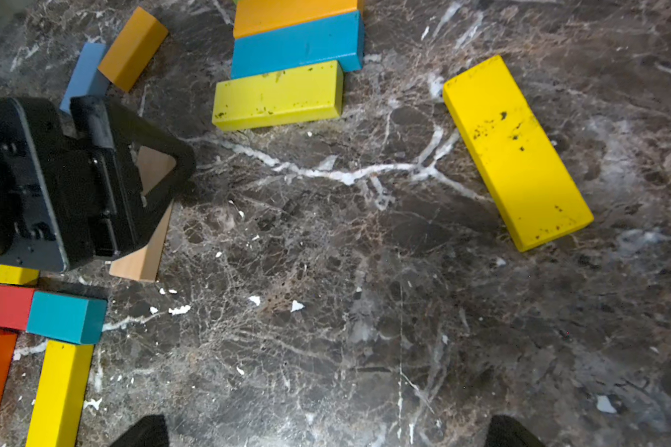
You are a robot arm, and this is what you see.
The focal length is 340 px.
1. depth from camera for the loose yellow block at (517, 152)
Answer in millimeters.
162 millimeters
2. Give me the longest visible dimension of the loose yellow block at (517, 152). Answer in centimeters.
9.0 centimeters
